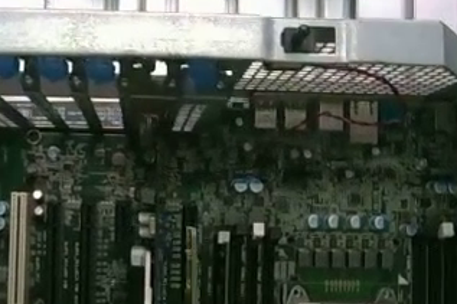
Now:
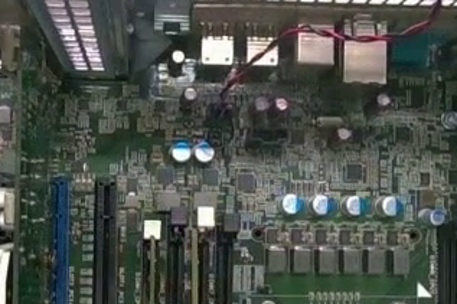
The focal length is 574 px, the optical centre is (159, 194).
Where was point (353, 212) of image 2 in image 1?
[355, 226]
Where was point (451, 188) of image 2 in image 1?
[422, 210]
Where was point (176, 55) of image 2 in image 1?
[238, 120]
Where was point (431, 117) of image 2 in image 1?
[408, 161]
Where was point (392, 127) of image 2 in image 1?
[381, 168]
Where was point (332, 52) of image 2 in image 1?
[342, 127]
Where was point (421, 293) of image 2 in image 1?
[401, 281]
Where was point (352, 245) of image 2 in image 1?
[354, 248]
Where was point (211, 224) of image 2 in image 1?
[262, 234]
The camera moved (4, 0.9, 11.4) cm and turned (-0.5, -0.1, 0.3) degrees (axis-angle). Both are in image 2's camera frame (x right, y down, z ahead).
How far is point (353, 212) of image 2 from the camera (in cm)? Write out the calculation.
Match in image 1: (355, 226)
Lens distortion: small
With the camera's turn undone = (355, 226) rotated by (0.5, 0.1, -0.3) degrees = (356, 220)
Shift in y = 220 - 212 = 8 px, too small to triangulate
Depth ≈ 23.4 cm
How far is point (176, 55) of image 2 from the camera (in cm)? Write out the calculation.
Match in image 1: (238, 120)
Lens distortion: small
With the camera's turn undone = (238, 120) rotated by (0.5, 0.1, -0.3) degrees = (239, 114)
Shift in x = 239 - 176 = 63 px
Pixels from centre = 239 - 159 = 80 px
Depth = (focal length × move right - pixels from centre × move ahead) / shift = (574 × 4 - 80 × 11.4) / 63 = (2296 - 912) / 63 = 1384 / 63 = 22.0 cm
